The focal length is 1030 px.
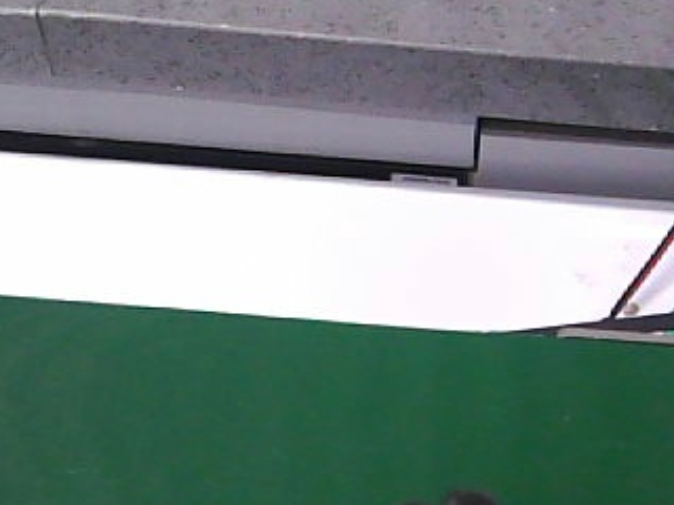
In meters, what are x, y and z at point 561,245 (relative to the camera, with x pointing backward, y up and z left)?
(-0.548, 0.004, -0.120)

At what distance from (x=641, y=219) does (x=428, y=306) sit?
139 millimetres

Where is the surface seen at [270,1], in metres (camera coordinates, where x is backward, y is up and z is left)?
(-0.560, 0.132, 0.034)

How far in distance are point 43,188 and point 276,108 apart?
0.136 meters

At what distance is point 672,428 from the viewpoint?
362mm

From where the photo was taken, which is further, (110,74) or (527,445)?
(110,74)

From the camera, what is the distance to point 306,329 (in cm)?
40.5

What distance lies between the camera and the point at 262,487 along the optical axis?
0.350 metres

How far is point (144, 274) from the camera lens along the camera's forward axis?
1.768ft

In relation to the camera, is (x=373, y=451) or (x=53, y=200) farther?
(x=53, y=200)

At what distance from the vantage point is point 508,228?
56.0 centimetres

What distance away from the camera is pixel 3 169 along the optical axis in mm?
607

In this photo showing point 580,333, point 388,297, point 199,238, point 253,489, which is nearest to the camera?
point 253,489

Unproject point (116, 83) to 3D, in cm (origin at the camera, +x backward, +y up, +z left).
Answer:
(-56.8, 8.9, 11.5)

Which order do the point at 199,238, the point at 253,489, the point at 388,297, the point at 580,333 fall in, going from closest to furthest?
the point at 253,489, the point at 580,333, the point at 388,297, the point at 199,238

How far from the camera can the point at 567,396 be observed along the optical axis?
0.376 meters

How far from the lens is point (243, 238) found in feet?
1.832

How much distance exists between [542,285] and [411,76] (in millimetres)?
126

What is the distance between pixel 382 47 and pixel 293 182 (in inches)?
4.10

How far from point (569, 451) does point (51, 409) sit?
0.184 metres

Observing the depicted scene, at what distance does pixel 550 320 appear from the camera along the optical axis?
506 millimetres

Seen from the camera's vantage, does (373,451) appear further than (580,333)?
No

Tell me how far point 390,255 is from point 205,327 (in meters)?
0.161
